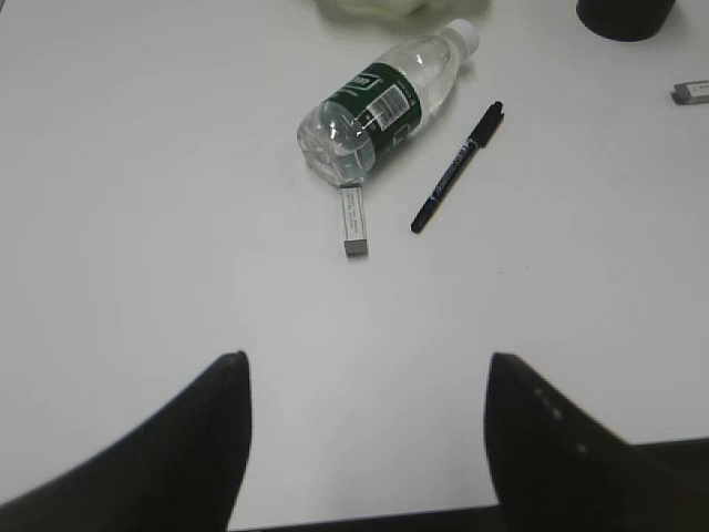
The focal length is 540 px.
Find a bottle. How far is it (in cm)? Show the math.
Location: (390, 100)
Opposite edges: (365, 70), (419, 125)
Apparent size = sqrt((419 - 365)^2 + (125 - 70)^2) = 77 px
True size: about 5.4 cm
Depth = focal length * true size / apparent size = 540 * 5.4 / 77 = 37.9 cm
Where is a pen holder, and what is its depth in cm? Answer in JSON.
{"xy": [614, 19], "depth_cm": 46.5}
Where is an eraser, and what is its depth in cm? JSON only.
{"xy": [352, 205], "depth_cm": 38.5}
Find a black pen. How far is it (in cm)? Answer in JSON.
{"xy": [481, 135], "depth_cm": 41.4}
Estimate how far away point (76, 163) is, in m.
0.418
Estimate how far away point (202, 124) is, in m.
0.439
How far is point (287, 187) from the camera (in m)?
0.404
